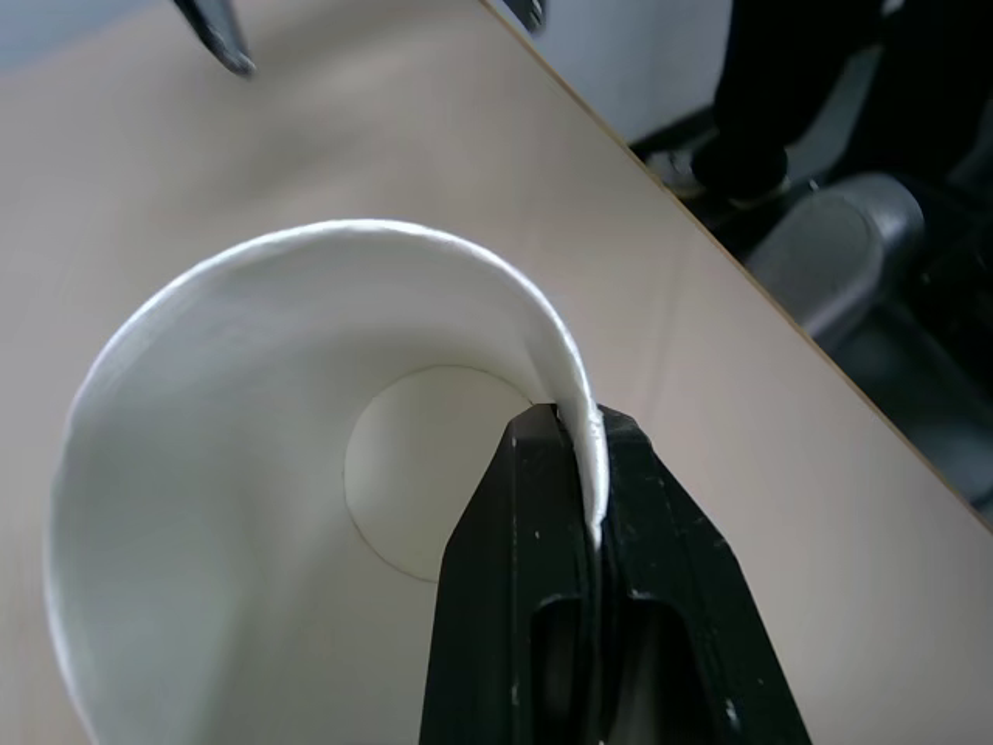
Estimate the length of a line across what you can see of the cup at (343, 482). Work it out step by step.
Actual span ≈ 6.4 cm
Endpoints: (55, 482), (607, 482)
Span in the image = 607 − 55 = 552 px
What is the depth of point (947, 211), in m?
0.39
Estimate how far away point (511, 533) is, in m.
0.06
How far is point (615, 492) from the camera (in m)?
0.07
